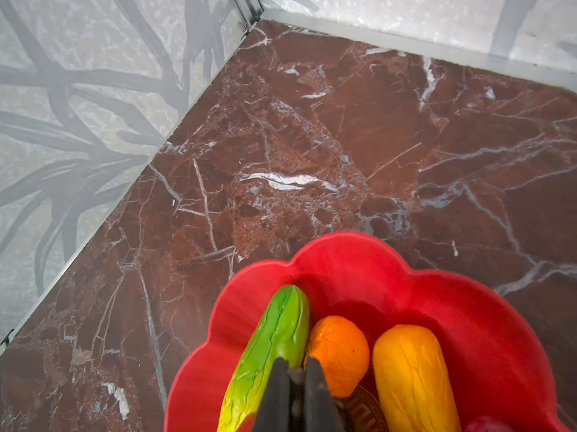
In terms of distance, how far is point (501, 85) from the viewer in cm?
23.8

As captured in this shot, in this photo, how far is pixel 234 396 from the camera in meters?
0.179

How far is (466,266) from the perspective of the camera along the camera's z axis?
7.89 inches

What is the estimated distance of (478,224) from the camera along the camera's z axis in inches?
8.16

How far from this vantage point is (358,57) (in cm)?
31.7

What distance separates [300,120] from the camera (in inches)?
12.57

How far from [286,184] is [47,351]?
381mm

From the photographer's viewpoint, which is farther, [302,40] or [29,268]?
[29,268]

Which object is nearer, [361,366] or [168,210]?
[361,366]

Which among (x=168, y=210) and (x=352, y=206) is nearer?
(x=352, y=206)

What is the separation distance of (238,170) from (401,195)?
19.3 centimetres

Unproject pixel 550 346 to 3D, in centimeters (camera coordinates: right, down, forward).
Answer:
(16.9, 7.9, 16.8)

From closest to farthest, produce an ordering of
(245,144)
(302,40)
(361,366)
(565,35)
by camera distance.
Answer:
(361,366) → (565,35) → (245,144) → (302,40)

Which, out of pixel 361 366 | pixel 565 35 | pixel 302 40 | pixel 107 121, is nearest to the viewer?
pixel 361 366

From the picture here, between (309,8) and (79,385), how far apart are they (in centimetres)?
55.6

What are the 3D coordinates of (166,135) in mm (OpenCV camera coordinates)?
(-224, -139, 493)

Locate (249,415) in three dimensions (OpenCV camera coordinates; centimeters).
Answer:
(-2.4, 11.6, 16.5)

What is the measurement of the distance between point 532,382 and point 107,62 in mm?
545

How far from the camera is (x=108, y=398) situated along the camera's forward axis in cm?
29.1

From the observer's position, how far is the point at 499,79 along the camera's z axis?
0.240m

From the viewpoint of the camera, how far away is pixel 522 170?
0.683 ft

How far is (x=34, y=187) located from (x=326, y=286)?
18.13 inches

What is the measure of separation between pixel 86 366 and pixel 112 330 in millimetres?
48
